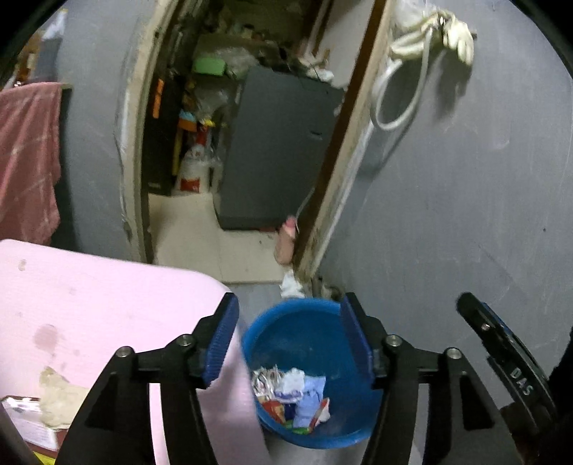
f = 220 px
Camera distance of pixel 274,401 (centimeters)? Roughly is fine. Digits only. 38
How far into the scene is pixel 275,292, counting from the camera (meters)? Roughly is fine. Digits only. 0.90
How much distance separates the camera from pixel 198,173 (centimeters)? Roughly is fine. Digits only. 140
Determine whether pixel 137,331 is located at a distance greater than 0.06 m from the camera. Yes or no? yes
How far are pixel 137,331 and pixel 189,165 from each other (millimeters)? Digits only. 1439
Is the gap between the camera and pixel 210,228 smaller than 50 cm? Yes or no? no
